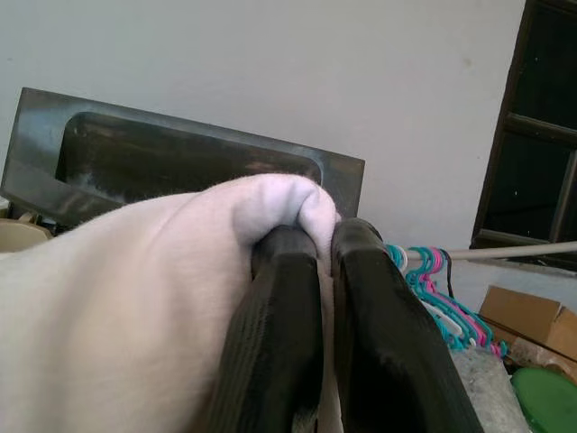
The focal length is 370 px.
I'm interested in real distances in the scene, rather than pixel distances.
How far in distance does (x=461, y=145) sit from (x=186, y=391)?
910 mm

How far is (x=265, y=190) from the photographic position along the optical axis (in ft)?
0.287

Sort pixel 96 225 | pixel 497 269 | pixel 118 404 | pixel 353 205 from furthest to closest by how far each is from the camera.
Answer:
1. pixel 497 269
2. pixel 353 205
3. pixel 96 225
4. pixel 118 404

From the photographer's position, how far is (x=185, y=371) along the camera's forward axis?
62 mm

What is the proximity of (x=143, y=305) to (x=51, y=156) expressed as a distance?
45.4 centimetres

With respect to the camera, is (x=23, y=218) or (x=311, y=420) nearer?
(x=311, y=420)

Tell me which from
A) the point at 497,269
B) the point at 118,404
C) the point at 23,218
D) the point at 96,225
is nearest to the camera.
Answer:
the point at 118,404

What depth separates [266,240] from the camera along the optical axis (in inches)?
3.27

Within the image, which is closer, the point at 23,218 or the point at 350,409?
the point at 350,409

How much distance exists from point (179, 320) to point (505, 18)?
106.0 centimetres

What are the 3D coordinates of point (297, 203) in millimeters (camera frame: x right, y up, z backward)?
(2, 2, -91)

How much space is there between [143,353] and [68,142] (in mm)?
457

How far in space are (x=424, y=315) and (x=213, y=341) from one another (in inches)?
1.45

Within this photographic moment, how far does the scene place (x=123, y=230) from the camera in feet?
0.267

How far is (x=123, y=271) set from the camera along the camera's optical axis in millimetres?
73

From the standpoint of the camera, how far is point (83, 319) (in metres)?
0.066

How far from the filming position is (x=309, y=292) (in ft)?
0.208

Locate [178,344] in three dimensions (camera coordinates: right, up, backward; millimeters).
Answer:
(-19, -23, -64)

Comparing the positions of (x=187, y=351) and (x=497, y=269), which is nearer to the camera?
(x=187, y=351)

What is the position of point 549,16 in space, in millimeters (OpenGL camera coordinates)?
(626, 470, -879)

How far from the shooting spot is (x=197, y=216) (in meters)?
0.080

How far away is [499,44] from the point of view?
854 mm

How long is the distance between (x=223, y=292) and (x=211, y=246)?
0.035ft
